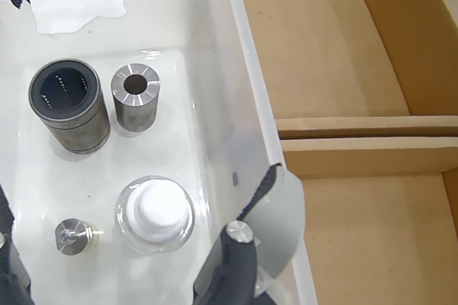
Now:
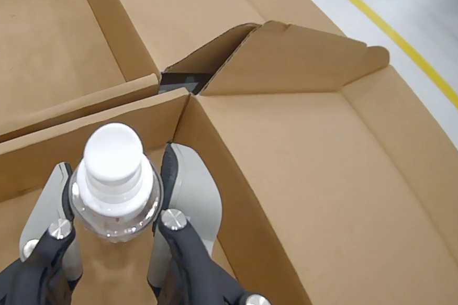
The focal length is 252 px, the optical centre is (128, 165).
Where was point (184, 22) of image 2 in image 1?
out of view
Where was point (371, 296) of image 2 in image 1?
out of view
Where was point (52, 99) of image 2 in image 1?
[332, 89]
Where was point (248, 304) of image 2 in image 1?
on the gripper
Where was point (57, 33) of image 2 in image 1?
[332, 17]
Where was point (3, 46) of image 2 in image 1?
[276, 14]
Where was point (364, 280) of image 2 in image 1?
out of view
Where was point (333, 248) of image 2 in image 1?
out of view
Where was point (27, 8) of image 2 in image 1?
out of view
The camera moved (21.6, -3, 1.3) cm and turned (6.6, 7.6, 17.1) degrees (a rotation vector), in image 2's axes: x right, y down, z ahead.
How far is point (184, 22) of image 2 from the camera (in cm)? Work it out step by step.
In image 1: out of view, so can't triangulate
Estimated depth ≈ 22.4 cm
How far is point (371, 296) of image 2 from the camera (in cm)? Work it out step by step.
In image 1: out of view, so can't triangulate
Estimated depth ≈ 13.6 cm
